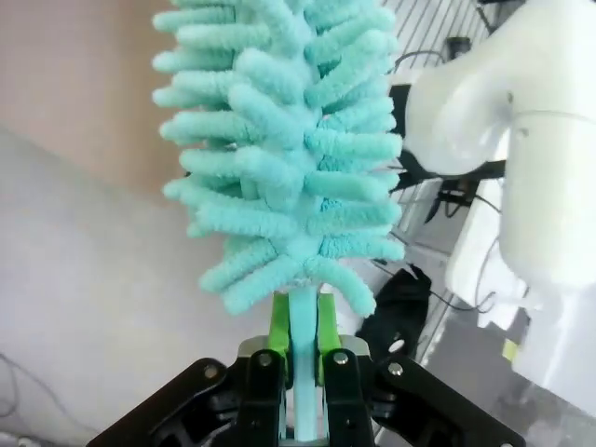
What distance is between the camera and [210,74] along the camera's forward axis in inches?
3.39

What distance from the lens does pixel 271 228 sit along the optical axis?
0.093 m

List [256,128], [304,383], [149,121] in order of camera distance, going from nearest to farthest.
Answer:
[256,128] < [304,383] < [149,121]

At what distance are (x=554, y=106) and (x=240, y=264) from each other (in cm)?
22.5

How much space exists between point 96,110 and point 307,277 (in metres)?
0.217

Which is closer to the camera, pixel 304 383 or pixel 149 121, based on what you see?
pixel 304 383

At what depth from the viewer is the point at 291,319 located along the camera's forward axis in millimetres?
116

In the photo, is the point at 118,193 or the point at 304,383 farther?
the point at 118,193

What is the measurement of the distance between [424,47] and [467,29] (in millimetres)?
236

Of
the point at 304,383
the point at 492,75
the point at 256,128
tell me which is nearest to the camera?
the point at 256,128

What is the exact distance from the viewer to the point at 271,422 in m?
0.076

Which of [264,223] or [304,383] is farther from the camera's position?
[304,383]

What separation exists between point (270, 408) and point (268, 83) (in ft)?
0.272

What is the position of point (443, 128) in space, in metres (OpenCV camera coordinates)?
(0.111, -0.089, 0.243)

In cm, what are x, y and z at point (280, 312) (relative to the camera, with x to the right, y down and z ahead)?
(-0.9, 2.7, 12.3)

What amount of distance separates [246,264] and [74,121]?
8.13 inches

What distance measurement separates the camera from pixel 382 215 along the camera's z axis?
0.098m

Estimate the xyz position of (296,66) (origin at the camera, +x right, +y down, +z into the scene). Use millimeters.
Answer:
(-2, -46, 82)

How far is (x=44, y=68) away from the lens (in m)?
0.170

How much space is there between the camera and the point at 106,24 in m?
0.189

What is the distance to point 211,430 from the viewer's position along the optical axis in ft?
0.303

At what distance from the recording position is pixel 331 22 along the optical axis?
0.265 feet
